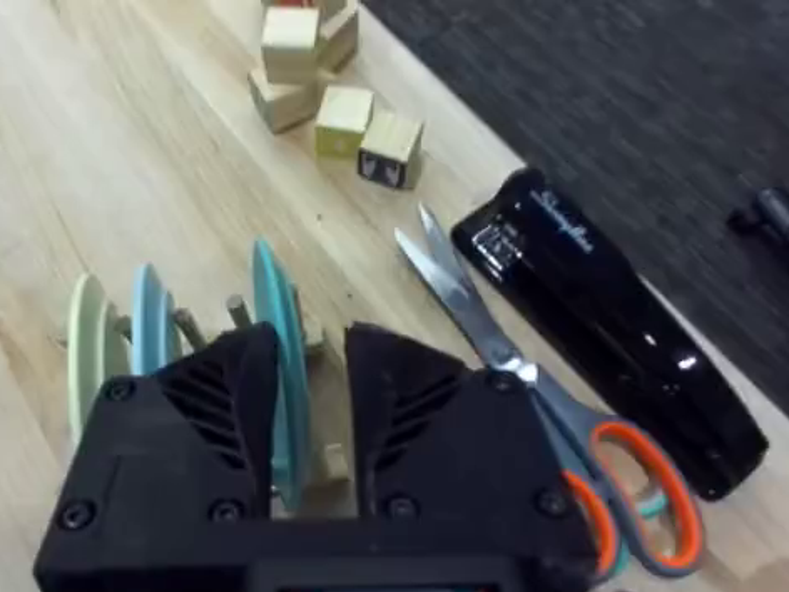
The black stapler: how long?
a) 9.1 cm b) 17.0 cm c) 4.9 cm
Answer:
b
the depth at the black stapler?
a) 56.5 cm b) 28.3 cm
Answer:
b
